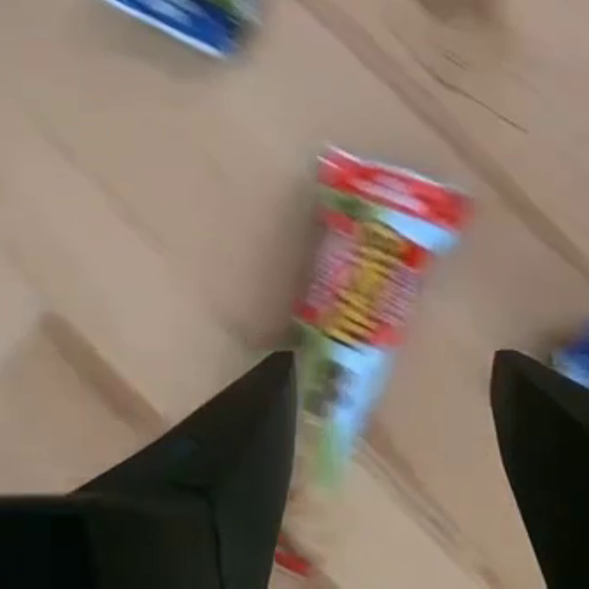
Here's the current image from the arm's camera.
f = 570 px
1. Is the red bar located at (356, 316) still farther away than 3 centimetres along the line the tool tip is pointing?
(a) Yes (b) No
a
